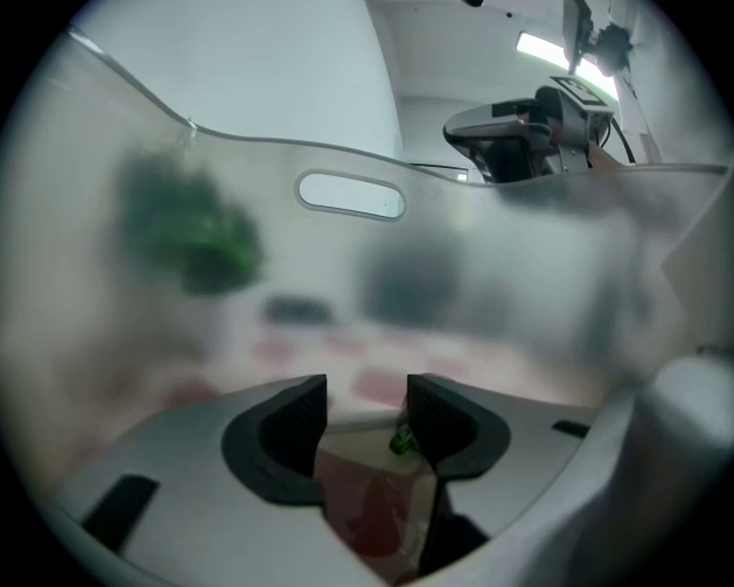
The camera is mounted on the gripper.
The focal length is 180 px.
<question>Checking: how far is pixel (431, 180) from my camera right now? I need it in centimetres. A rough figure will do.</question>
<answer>13cm.</answer>
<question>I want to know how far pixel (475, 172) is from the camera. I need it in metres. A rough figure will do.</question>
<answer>2.10m.</answer>
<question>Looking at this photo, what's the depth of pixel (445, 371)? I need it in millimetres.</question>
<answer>232mm.</answer>
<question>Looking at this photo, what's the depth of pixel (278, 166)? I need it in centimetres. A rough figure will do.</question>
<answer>10cm.</answer>
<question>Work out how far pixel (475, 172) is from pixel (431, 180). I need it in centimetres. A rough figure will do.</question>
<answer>310cm.</answer>
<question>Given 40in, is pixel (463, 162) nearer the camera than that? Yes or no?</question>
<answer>No.</answer>
